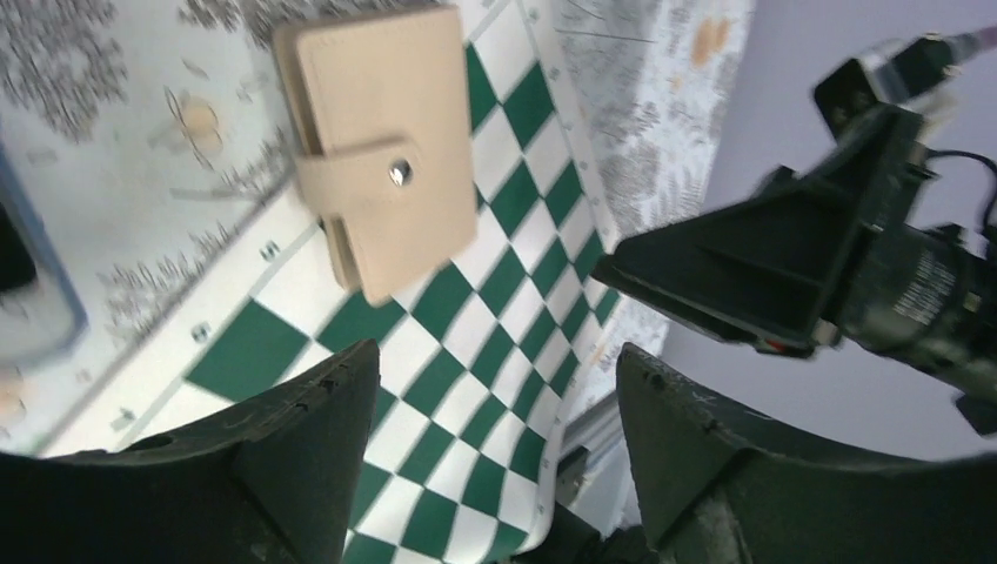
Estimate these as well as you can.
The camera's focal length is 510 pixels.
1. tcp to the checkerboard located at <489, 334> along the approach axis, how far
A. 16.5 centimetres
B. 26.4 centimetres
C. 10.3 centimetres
C. 10.3 centimetres
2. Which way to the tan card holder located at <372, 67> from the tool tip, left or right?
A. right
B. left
B. left
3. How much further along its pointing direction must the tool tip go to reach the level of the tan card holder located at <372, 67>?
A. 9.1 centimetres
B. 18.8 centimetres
A. 9.1 centimetres
